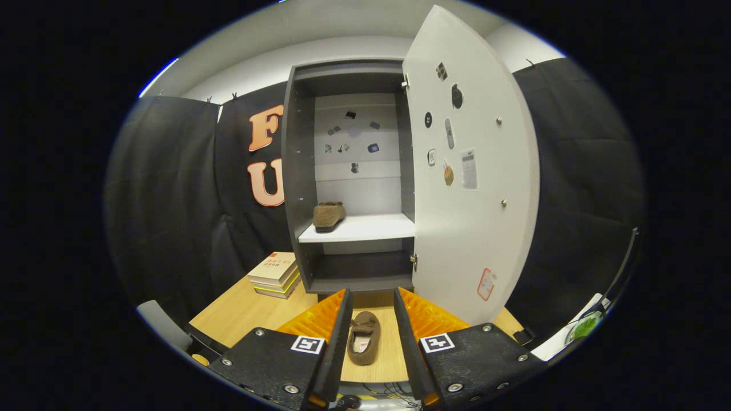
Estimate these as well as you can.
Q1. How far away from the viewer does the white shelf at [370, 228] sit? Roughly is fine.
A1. 54 cm

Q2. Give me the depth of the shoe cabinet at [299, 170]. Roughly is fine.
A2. 52 cm

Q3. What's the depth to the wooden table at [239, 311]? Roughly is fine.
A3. 45 cm

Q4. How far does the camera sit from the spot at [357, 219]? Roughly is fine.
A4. 65 cm

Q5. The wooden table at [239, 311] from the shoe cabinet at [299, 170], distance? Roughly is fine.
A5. 61 cm

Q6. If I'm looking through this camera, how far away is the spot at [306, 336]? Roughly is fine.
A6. 8 cm

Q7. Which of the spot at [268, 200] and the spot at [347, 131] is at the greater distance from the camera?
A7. the spot at [268, 200]

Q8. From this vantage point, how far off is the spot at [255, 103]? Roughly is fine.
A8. 79 cm

